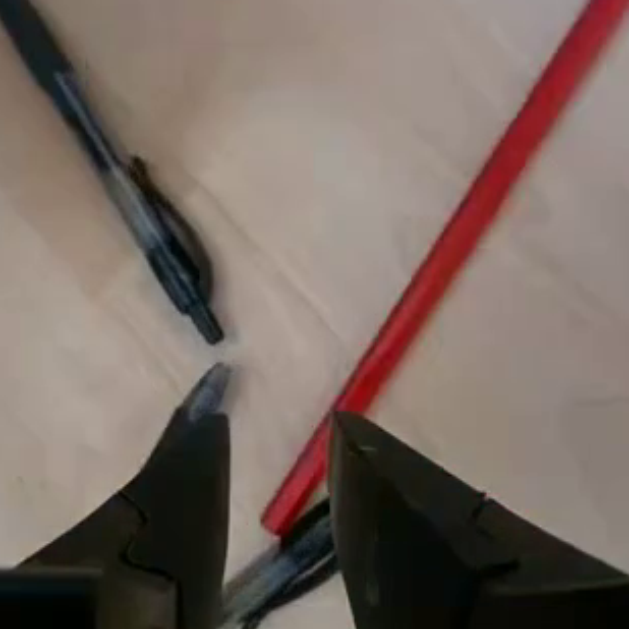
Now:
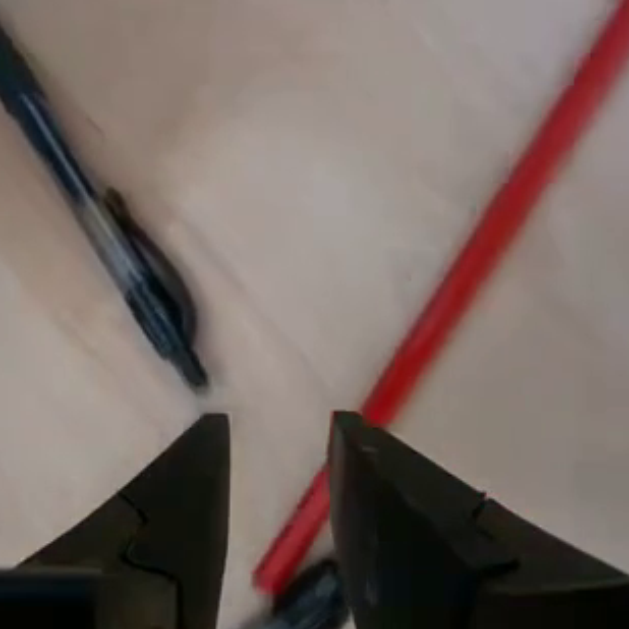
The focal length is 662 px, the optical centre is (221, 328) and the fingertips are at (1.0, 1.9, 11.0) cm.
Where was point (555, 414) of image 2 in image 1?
[543, 361]
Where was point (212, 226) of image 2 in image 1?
[230, 195]
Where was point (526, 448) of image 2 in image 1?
[516, 393]
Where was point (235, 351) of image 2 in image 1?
[249, 307]
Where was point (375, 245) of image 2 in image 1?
[381, 208]
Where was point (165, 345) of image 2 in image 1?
[184, 300]
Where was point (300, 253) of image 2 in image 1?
[312, 216]
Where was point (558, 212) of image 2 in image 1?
[547, 177]
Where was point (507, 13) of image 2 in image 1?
out of view
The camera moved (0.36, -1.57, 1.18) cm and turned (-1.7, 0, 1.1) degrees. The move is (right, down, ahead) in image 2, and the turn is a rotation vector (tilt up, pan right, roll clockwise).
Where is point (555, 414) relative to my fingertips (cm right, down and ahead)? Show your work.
Match in image 1: (543, 361)
Lens distortion: small
Without the rotation = (543, 361) rotated by (1.7, 0, -1.1) degrees = (543, 335)
Shift in y = 335 - 414 = -79 px
Pixels from centre = 335 - 328 = 7 px
Depth = (focal length · move down - pixels from centre · move ahead) / shift = (662 · (-1.57) - 7 · 1.18) / (-79) = (-1039.34 - 8.26) / (-79) = -1047.6 / (-79) = 13.3 cm
Right of the camera = (x - centre x) · depth / focal length = (555 - 221) · 13.3 / 662 = 6.7 cm
Down from the camera = (y - centre y) · depth / focal length = (414 - 328) · 13.3 / 662 = 1.7 cm
Offset = (right, down, depth) - fingertips = (6.7, 1.7, 13.3) - (1.0, 1.9, 11.0) = (5.7, -0.2, 2.3) cm
Between the fingers? no
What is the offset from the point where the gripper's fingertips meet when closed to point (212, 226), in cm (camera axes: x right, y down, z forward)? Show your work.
Match in image 1: (230, 195)
Lens distortion: small
Without the rotation = (230, 195) rotated by (1.7, 0, -1.1) degrees = (227, 174)
Shift in y = 174 - 226 = -52 px
Pixels from centre = 174 - 328 = -154 px
Depth = (focal length · move down - pixels from centre · move ahead) / shift = (662 · (-1.57) - (-154) · 1.18) / (-52) = (-1039.34 - (-181.72)) / (-52) = -857.62 / (-52) = 16.5 cm
Right of the camera = (x - centre x) · depth / focal length = (212 - 221) · 16.5 / 662 = -0.2 cm
Down from the camera = (y - centre y) · depth / focal length = (226 - 328) · 16.5 / 662 = -2.5 cm
Offset = (right, down, depth) - fingertips = (-0.2, -2.5, 16.5) - (1.0, 1.9, 11.0) = (-1.2, -4.4, 5.5) cm
Between the fingers? no
